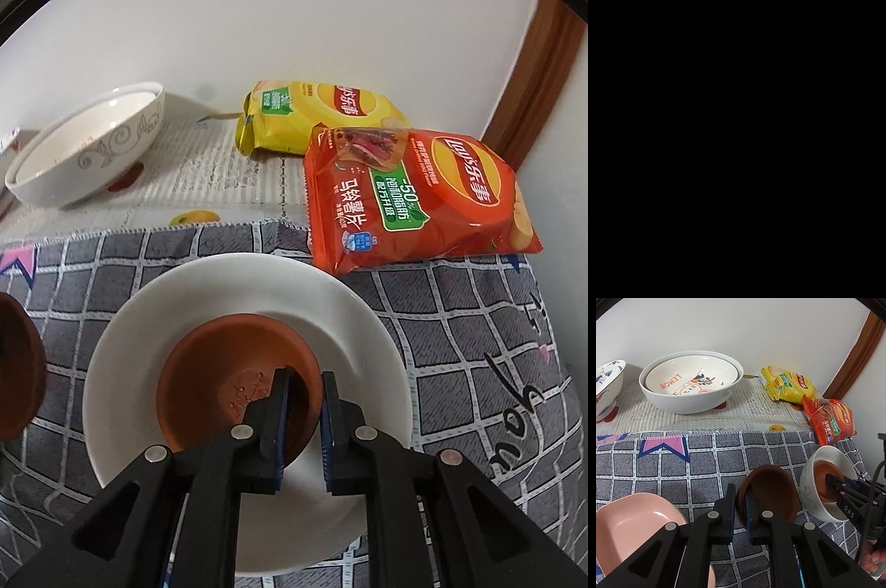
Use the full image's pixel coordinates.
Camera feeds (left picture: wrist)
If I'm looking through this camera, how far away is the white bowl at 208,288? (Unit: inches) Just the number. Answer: 4.5
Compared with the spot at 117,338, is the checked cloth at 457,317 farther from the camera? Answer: yep
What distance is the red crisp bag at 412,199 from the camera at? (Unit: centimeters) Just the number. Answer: 14.9
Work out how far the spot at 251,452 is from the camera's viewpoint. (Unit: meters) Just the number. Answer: 0.070
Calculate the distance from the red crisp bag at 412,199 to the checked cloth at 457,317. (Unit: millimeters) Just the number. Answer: 86
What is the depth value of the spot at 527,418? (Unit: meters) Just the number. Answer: 0.116
